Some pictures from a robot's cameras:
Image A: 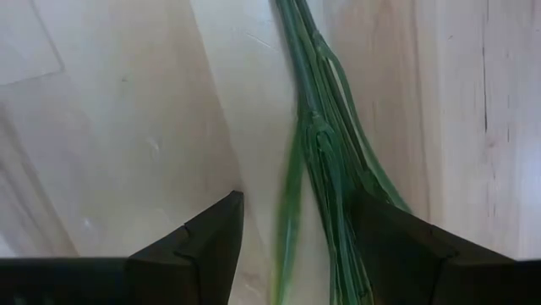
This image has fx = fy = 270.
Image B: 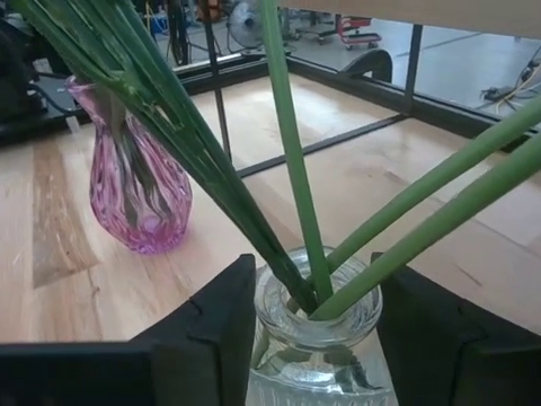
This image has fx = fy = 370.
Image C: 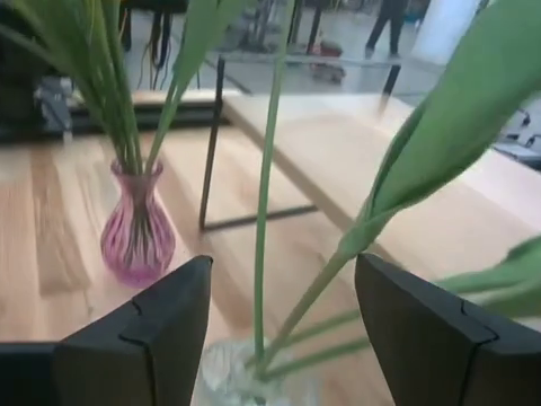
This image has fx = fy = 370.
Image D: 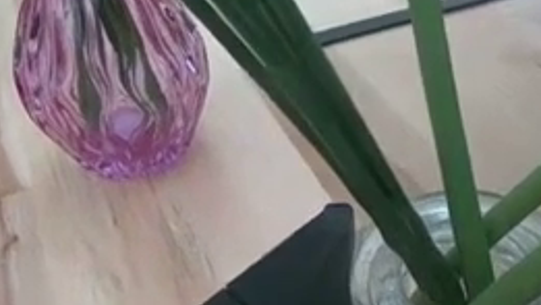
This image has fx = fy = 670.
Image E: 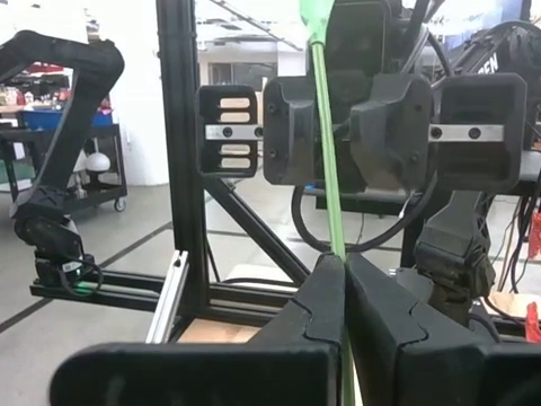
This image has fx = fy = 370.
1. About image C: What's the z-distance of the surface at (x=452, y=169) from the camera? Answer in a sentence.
The surface at (x=452, y=169) sits about 11.7 cm away.
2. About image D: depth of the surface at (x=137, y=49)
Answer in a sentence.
I'd say 22.0 cm.
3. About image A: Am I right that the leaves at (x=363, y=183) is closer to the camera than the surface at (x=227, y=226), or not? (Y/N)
N
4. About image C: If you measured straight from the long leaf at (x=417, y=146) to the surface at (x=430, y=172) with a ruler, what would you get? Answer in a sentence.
That's roughly 0.9 cm.
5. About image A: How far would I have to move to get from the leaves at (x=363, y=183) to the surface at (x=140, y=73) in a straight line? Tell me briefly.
About 9.1 cm apart.
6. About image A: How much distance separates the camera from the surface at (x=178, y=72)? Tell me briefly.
8.7 cm.
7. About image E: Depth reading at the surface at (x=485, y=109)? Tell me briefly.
About 18.9 cm from the camera.
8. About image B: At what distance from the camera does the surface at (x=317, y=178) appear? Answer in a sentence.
It's about 30.0 cm away.
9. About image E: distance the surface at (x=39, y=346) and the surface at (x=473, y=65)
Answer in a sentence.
That's roughly 207.3 cm.
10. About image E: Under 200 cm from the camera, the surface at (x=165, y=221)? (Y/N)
N
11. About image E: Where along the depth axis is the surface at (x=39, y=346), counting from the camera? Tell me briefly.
Approximately 178.3 cm.
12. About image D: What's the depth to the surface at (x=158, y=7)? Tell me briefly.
Roughly 22.2 cm.
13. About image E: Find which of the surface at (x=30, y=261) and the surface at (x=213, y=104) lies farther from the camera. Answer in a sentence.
The surface at (x=30, y=261) is further.
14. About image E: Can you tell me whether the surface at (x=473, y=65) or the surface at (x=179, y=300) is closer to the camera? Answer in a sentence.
The surface at (x=473, y=65) is the nearer one.
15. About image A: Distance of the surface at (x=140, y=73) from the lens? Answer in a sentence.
It's about 8.5 cm away.
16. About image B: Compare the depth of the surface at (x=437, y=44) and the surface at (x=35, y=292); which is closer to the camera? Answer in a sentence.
The surface at (x=35, y=292) is nearer the lens.
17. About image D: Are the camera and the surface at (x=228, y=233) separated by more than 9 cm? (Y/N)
Y
